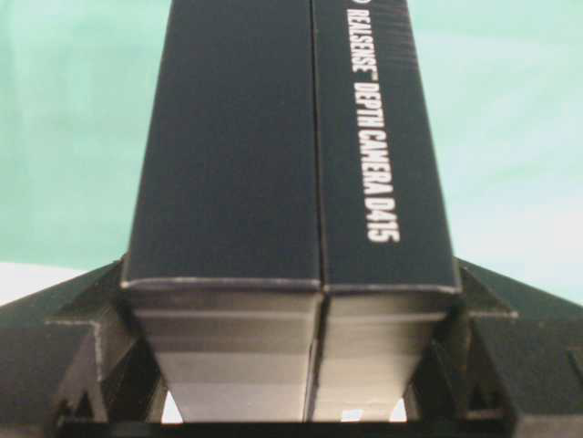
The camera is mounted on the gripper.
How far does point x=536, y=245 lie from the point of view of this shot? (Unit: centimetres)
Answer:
It's 46.2 centimetres away.
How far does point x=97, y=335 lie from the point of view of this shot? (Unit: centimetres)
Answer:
Point x=97, y=335 sits about 9.3 centimetres away.
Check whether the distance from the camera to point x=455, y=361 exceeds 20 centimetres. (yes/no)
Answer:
no
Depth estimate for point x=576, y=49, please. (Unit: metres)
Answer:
Estimated at 0.406 metres.
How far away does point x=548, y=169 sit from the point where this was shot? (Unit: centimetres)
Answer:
About 44.0 centimetres.
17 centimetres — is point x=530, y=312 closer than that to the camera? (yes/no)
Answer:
yes
